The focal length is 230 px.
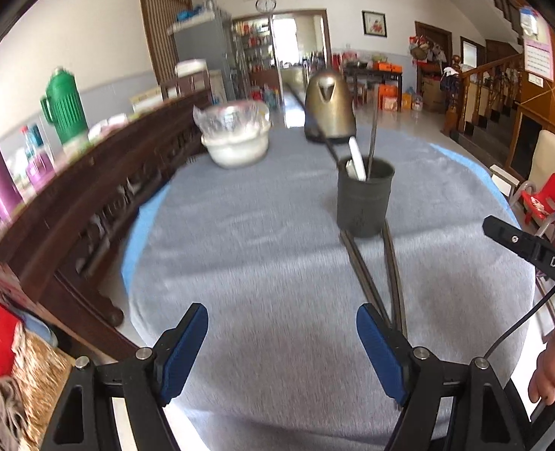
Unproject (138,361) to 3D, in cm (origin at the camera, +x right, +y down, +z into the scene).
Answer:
(-5.0, 4.7, 6.1)

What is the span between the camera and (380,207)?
0.984ft

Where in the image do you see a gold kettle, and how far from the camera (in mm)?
(328, 107), 558 mm

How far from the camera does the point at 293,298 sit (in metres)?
0.269

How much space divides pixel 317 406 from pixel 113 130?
63.1 cm

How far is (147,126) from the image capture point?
50.0cm

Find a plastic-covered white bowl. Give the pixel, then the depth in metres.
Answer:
[236, 141], 0.509 metres

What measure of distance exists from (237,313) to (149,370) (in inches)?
8.26

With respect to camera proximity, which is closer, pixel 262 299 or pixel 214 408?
pixel 214 408

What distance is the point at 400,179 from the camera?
451 millimetres

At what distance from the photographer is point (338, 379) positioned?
187 mm

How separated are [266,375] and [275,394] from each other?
2.2 centimetres

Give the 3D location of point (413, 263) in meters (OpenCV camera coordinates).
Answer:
(0.191, 0.050, 0.283)

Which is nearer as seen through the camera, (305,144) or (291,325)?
(291,325)

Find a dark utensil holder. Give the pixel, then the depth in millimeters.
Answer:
(364, 197), 288 millimeters

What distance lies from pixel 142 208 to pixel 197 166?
0.683 feet

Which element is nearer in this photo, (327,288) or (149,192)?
(327,288)

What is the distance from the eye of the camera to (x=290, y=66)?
13.097 feet

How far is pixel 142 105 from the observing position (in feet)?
4.699

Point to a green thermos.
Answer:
(64, 107)

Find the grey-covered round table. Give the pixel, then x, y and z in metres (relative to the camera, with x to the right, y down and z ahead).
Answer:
[262, 250], at (-0.022, 0.037, 0.337)

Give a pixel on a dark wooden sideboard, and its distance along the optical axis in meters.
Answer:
[92, 197], 0.336 meters

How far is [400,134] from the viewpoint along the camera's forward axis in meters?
0.673
